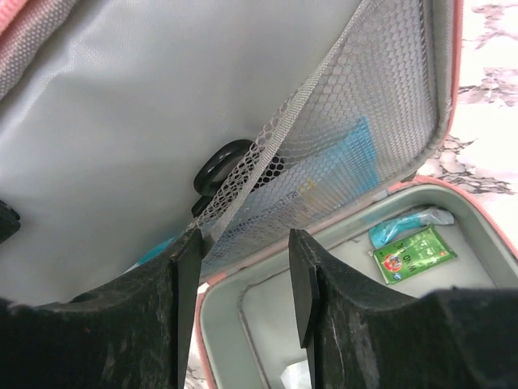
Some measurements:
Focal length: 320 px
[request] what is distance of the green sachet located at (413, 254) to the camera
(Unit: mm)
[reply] About 280 mm from the camera.
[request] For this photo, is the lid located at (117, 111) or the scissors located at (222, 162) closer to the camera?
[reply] The lid sits closer.
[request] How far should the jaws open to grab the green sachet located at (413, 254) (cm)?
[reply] I'd put it at 3.2 cm.
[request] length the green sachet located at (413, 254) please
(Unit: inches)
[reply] It measures roughly 2.4 in.
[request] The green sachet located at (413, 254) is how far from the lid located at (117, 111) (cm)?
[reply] About 26.9 cm.
